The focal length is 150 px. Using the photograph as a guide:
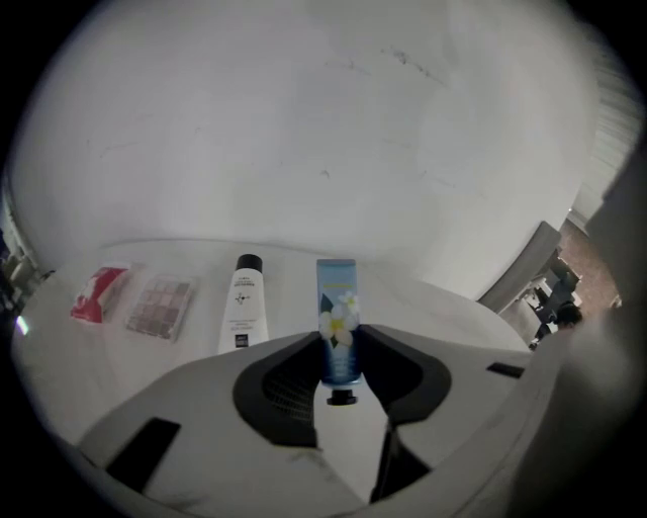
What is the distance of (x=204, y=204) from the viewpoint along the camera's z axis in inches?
6.96

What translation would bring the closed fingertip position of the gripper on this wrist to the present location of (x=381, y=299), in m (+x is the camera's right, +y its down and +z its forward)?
(0.067, 0.010, 0.095)

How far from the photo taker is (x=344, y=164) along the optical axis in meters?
0.180

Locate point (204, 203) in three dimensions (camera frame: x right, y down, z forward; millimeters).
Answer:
(-179, -75, 176)

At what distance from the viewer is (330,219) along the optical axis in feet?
0.735

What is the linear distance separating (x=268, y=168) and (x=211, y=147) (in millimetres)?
80

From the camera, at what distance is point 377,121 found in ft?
0.490

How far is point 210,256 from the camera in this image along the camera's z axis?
0.593ft

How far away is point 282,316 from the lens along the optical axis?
0.500ft

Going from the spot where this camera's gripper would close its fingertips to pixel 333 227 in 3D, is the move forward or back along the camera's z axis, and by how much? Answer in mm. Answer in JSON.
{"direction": "forward", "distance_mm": 123}

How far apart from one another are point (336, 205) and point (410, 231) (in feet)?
0.483

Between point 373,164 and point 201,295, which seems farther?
point 373,164

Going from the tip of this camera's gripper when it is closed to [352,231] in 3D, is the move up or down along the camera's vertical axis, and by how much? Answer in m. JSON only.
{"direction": "up", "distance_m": 0.093}

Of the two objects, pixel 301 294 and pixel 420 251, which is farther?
pixel 420 251

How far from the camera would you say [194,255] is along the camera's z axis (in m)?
0.173

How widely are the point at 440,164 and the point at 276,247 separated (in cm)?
29.3

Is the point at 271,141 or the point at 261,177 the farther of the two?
the point at 261,177

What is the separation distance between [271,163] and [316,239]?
0.419ft

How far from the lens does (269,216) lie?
0.206 meters

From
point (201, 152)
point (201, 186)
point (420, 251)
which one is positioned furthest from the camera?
point (420, 251)

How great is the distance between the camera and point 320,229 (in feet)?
0.760

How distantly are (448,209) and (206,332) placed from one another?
0.400 meters

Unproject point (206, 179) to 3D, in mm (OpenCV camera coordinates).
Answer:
(-164, -102, 158)

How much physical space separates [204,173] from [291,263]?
6.85 inches

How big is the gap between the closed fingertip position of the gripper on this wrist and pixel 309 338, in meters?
0.027

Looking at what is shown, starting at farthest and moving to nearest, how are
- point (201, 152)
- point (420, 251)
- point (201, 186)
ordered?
1. point (420, 251)
2. point (201, 186)
3. point (201, 152)

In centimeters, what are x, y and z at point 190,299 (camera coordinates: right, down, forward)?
(-15.4, 4.9, 13.1)
